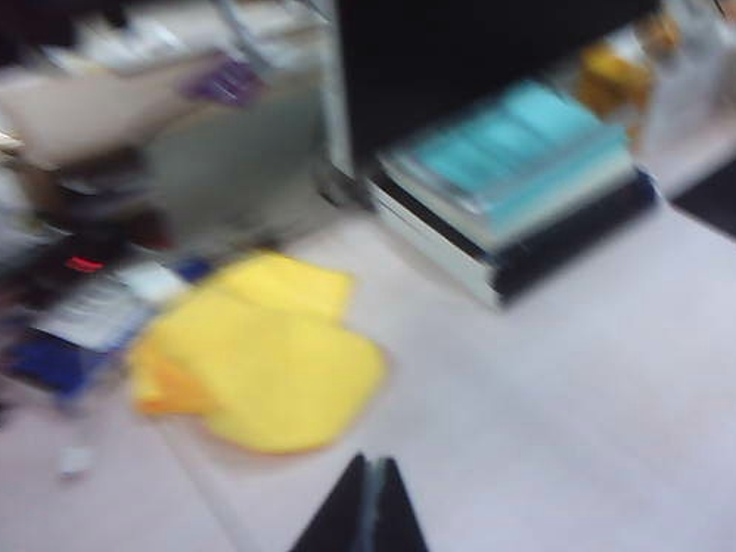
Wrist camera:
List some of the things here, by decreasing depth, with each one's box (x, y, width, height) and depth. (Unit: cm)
1. purple object: [186, 59, 79, 49], 76.6 cm
2. stack of books: [372, 81, 283, 223], 71.3 cm
3. blue plastic object: [10, 331, 105, 69], 60.4 cm
4. yellow cloth: [128, 254, 257, 199], 59.9 cm

